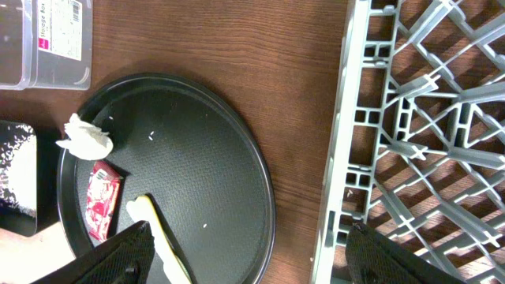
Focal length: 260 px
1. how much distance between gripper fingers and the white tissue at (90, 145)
Looks like 350 mm.
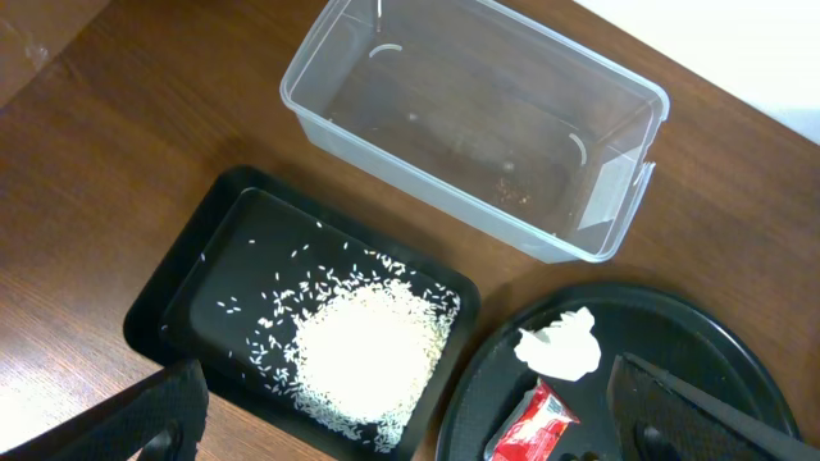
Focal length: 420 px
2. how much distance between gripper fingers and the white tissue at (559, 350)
Looks like 324 mm.
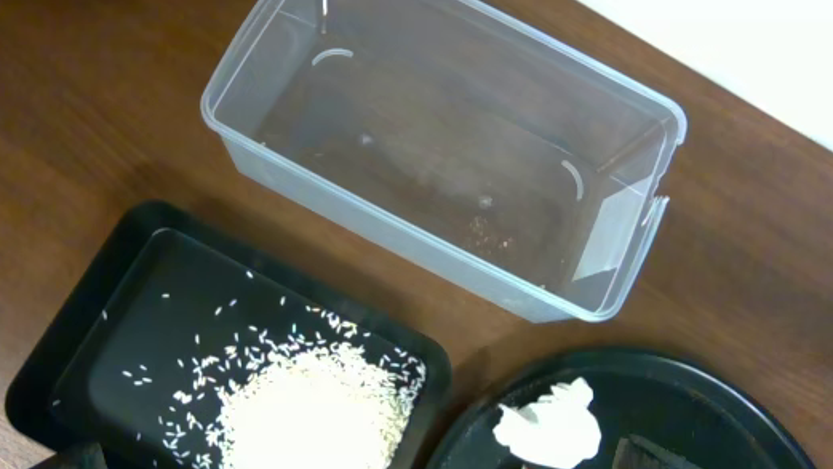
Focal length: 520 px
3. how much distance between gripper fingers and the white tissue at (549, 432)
Looks like 324 mm.
